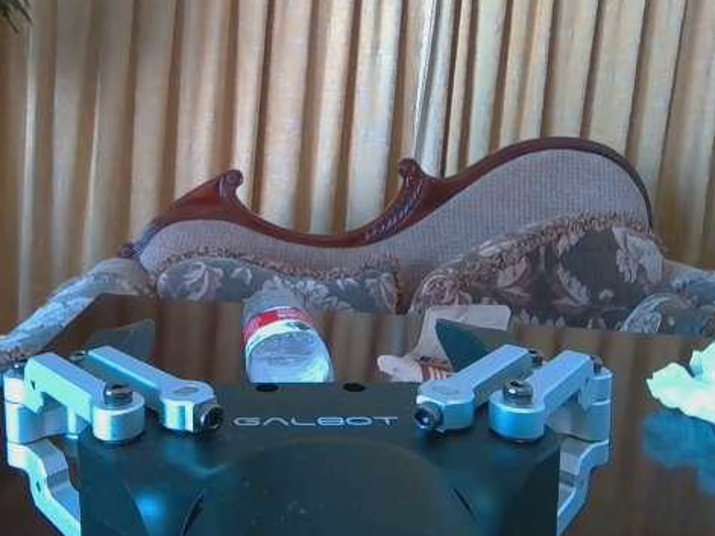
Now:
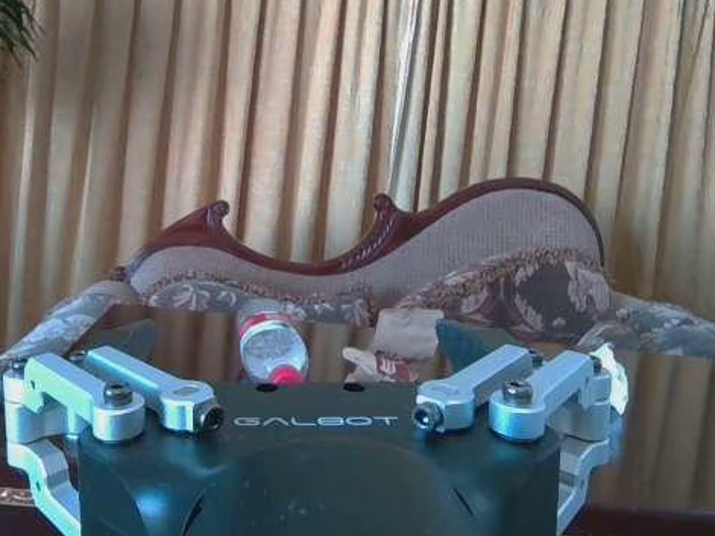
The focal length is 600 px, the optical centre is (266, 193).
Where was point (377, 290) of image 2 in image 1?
[404, 263]
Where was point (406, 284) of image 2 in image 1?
[436, 256]
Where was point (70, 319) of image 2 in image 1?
[71, 303]
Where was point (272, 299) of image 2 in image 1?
[290, 276]
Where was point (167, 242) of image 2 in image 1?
[178, 215]
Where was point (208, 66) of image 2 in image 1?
[217, 26]
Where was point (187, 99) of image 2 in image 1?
[196, 63]
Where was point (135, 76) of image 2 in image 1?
[140, 40]
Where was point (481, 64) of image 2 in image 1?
[513, 15]
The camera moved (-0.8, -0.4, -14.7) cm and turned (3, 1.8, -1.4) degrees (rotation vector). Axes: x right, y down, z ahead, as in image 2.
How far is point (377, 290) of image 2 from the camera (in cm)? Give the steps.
Match in image 1: (404, 263)
Lens distortion: small
Without the rotation = (404, 263) rotated by (-3, -1.8, 1.4) degrees = (383, 298)
Shift in y = 298 - 290 = 8 px, too small to triangulate
Depth ~ 196.7 cm
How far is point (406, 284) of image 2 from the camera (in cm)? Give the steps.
Match in image 1: (436, 256)
Lens distortion: small
Without the rotation = (436, 256) rotated by (-3, -1.8, 1.4) degrees = (415, 291)
Shift in x = 415 - 406 = 9 px, too small to triangulate
Depth ~ 198.6 cm
